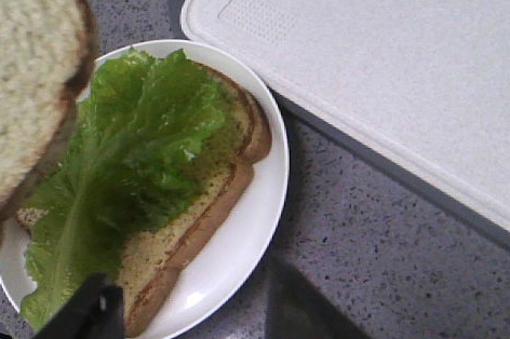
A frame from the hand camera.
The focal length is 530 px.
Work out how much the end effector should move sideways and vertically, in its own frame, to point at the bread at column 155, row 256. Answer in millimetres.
17 millimetres left, 67 millimetres down
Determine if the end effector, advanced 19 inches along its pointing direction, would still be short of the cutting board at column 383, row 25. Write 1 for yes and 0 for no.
0
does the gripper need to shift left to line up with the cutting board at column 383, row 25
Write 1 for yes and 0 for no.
0
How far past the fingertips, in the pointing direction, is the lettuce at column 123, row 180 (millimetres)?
approx. 157 millimetres
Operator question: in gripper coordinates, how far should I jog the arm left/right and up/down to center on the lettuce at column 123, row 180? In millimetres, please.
34 millimetres left, 34 millimetres down
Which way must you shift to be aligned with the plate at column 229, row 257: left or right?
right
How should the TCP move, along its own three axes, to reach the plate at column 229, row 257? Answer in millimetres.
20 millimetres right, 66 millimetres down, 134 millimetres forward
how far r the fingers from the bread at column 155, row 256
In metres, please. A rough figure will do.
approx. 0.15 metres
